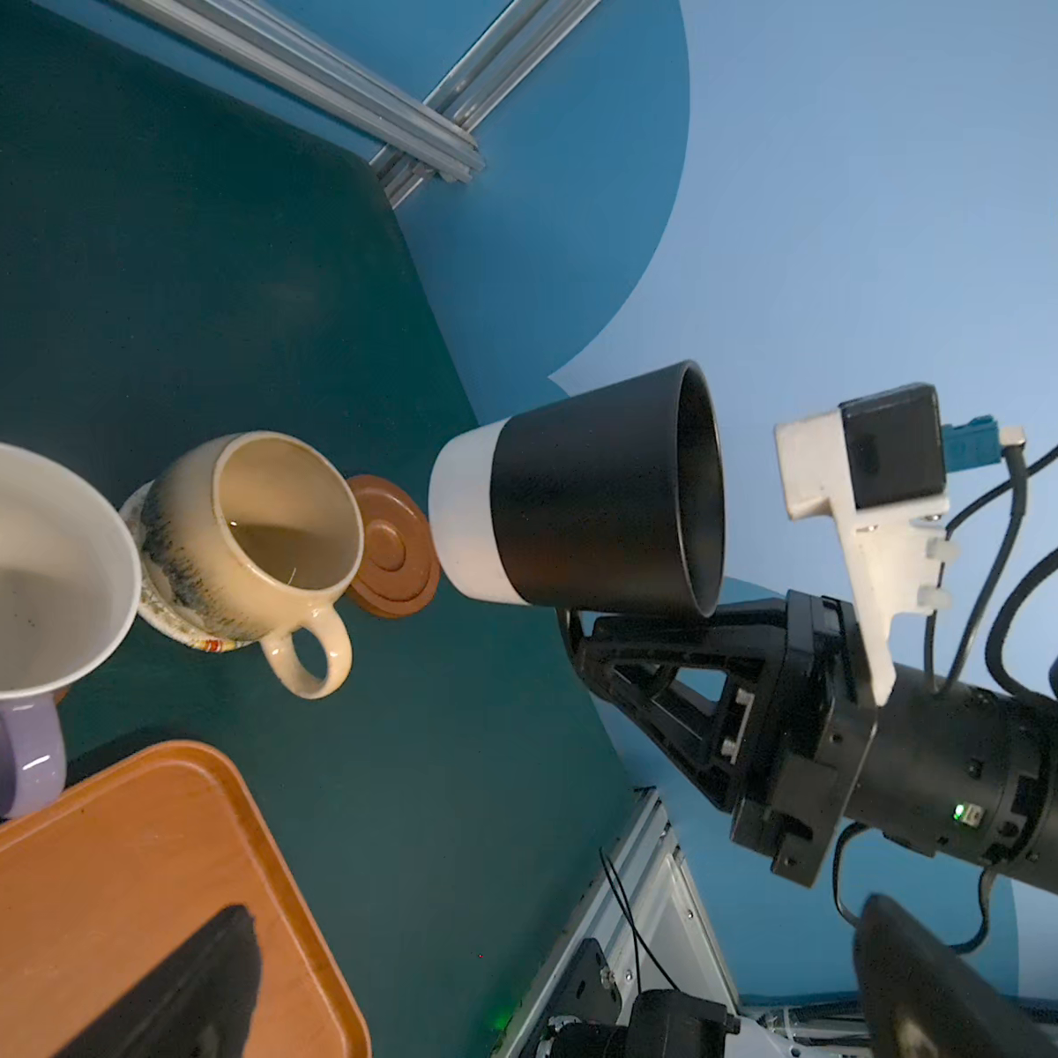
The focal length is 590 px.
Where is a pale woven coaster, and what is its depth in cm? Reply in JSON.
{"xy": [182, 632], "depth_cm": 32.6}
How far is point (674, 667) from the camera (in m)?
0.23
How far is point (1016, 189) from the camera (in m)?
0.44
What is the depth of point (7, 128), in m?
0.33
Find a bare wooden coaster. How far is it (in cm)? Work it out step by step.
Pixel: (393, 557)
Opposite edges: (393, 619), (394, 484)
Size in pixels = sqrt((394 - 393)**2 + (619 - 484)**2) = 135 px
True size ~ 10.5 cm
Depth = focal length * true size / size in pixels = 590 * 10.5 / 135 = 45.9 cm
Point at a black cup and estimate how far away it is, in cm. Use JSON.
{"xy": [600, 495], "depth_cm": 20.1}
